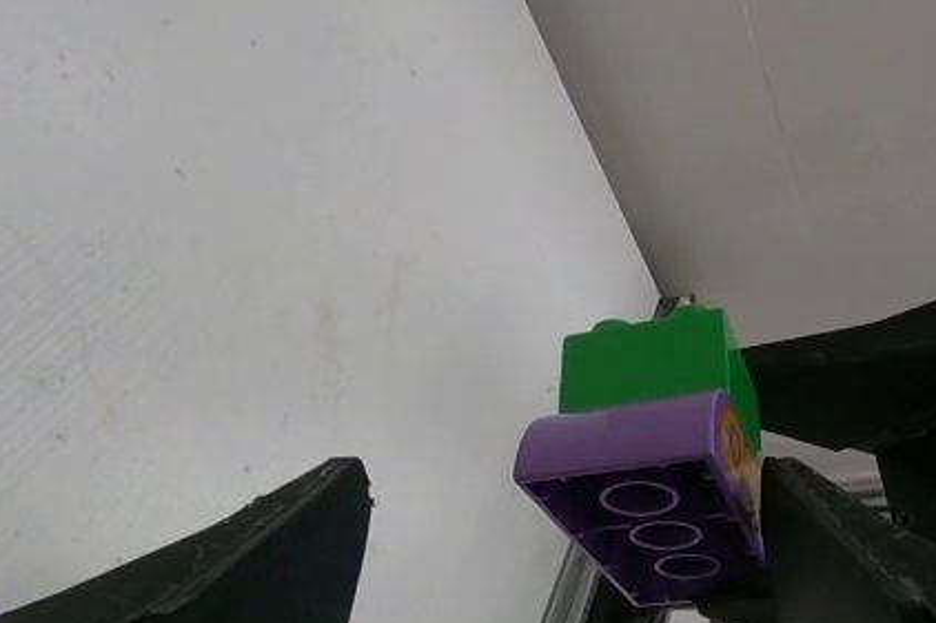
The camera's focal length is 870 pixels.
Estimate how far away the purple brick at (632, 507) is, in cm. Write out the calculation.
Actual span ~ 3.4 cm
Edges: (555, 519), (755, 489)
Apparent span = sqrt((755 - 555)**2 + (519 - 489)**2) = 202 px
Distance = focal length * actual span / apparent span = 870 * 3.4 / 202 = 14.6 cm
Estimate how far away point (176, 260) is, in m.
0.361
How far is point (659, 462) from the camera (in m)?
0.130
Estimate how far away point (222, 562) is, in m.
0.097
